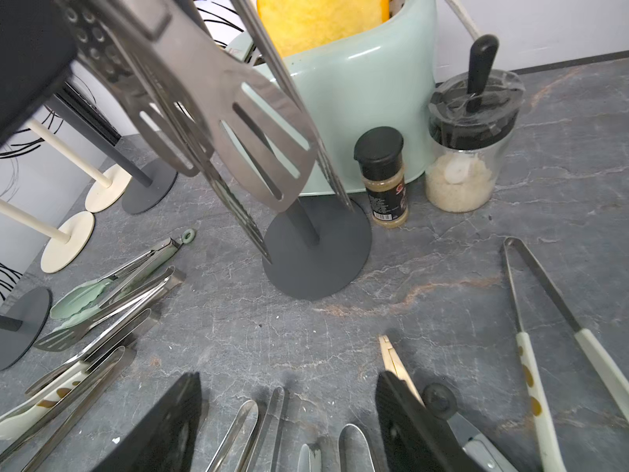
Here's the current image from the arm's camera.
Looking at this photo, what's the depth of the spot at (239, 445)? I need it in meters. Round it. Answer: ~0.25 meters.
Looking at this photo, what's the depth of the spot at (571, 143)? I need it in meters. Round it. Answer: ~0.30 meters.
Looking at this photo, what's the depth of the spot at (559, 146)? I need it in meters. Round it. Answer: ~0.30 meters.
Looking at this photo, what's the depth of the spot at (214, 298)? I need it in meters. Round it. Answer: ~0.34 meters.
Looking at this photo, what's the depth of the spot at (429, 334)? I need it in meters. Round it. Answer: ~0.25 meters.
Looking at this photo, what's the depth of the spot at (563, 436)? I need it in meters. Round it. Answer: ~0.20 meters.
